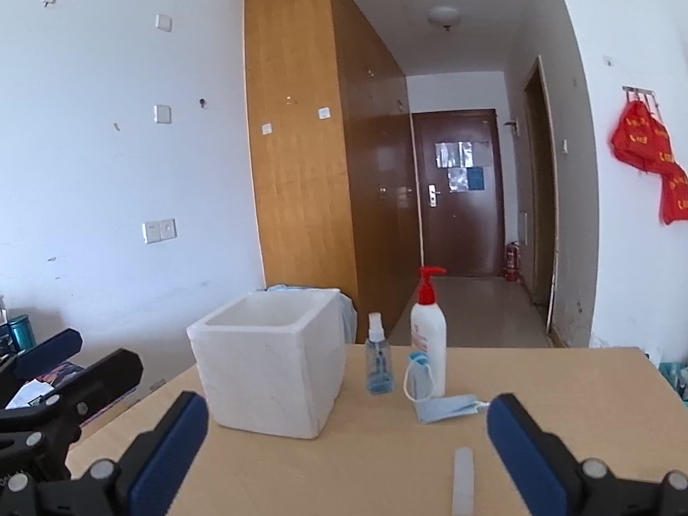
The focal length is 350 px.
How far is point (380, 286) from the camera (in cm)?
237.7
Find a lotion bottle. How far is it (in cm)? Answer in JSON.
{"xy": [429, 333], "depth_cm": 47.2}
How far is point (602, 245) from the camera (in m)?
1.313
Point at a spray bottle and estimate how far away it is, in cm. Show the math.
Location: (379, 364)
Opposite edges: (374, 312), (381, 394)
Apparent size = √((381 - 374)² + (394 - 312)²) = 82 px
Real size ≈ 13.2 cm
Distance from the camera = focal length · real size / apparent size = 350 · 13.2 / 82 = 56.3 cm
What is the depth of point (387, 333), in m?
2.588
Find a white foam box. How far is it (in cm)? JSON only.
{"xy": [270, 364], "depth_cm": 41.3}
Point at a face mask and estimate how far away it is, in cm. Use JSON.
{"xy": [446, 407], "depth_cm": 45.6}
